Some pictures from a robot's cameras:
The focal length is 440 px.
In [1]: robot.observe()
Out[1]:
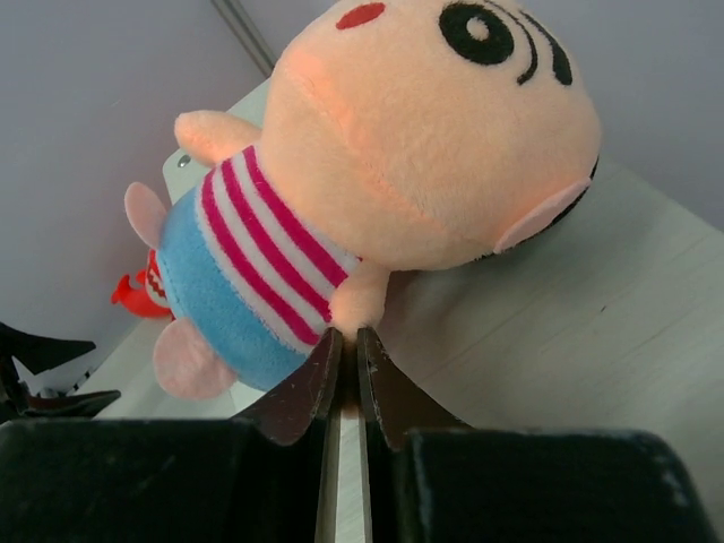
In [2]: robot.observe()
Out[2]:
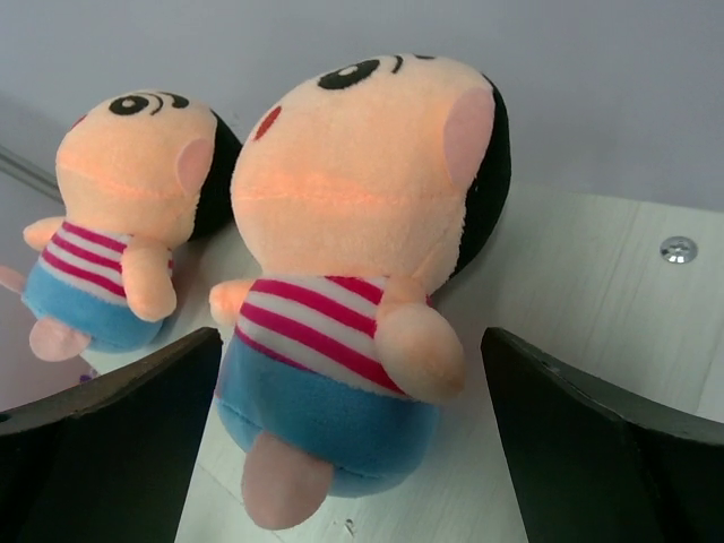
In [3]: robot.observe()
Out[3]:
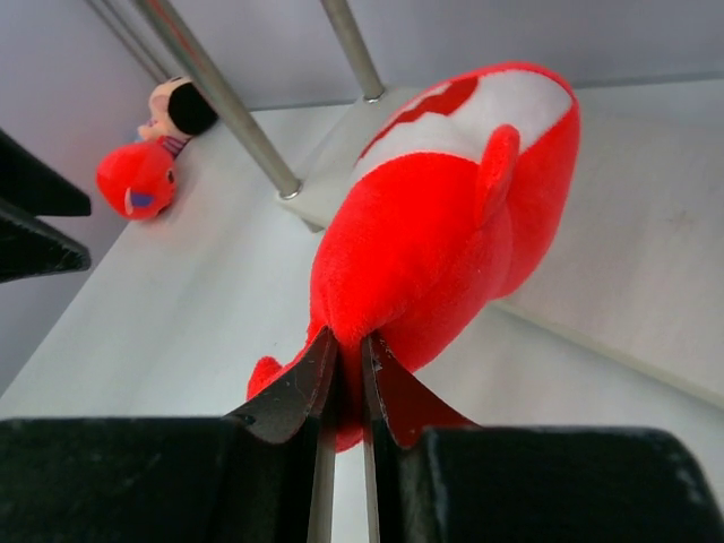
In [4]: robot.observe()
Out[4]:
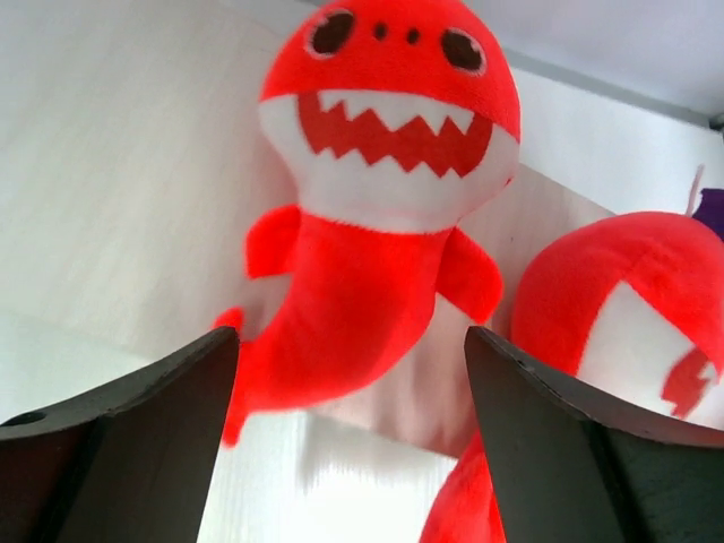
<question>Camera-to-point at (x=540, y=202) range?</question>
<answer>30.6cm</answer>
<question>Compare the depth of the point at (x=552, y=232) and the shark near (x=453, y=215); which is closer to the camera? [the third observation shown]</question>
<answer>the shark near (x=453, y=215)</answer>
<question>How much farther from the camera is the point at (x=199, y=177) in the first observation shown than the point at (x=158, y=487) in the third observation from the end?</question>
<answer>20.0cm</answer>
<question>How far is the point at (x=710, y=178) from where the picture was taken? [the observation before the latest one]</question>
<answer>31.4cm</answer>
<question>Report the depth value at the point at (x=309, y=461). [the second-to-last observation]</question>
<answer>6.6cm</answer>
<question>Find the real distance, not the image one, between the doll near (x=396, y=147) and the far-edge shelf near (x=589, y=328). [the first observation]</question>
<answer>9.6cm</answer>
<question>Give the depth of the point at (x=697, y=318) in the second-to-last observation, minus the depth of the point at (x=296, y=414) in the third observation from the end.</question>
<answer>13.7cm</answer>
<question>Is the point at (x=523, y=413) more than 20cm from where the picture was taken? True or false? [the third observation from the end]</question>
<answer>false</answer>
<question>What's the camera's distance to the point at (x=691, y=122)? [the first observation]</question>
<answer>30.2cm</answer>
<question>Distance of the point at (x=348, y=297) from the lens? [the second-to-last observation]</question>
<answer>13.0cm</answer>
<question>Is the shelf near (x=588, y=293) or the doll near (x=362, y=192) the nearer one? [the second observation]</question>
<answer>the doll</answer>
